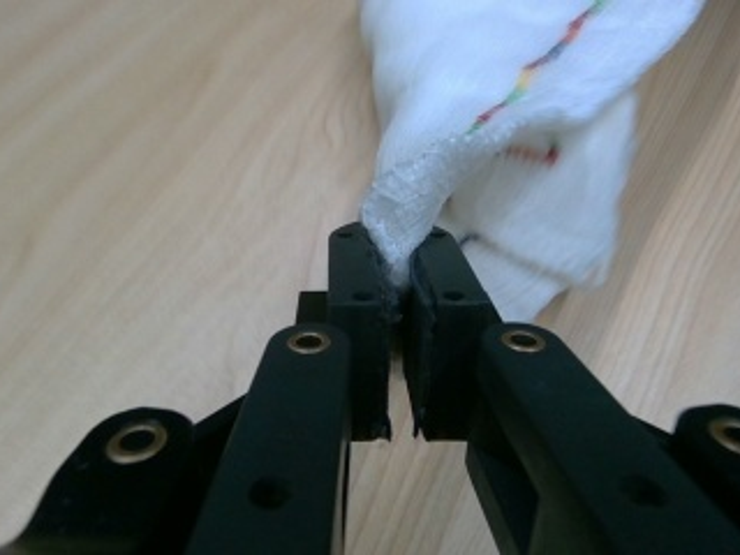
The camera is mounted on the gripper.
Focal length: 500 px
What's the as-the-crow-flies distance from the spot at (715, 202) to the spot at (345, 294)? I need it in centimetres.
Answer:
15.7
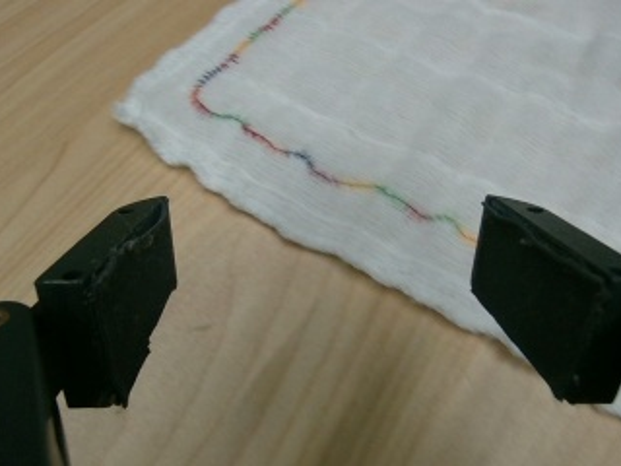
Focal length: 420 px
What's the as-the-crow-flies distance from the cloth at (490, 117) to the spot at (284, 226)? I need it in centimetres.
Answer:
9.7
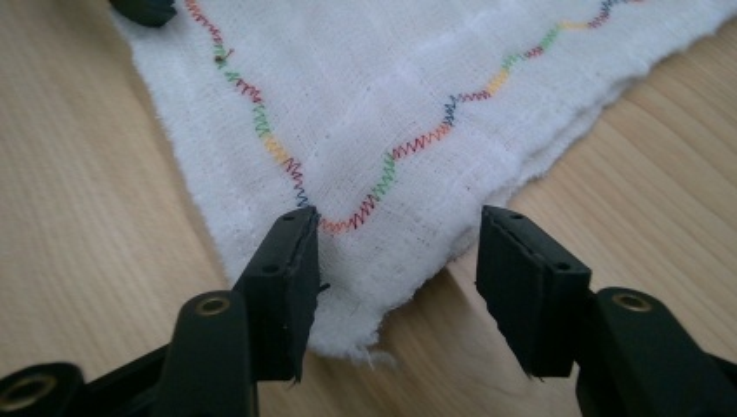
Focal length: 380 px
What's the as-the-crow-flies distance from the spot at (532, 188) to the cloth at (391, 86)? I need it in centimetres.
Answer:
6.0
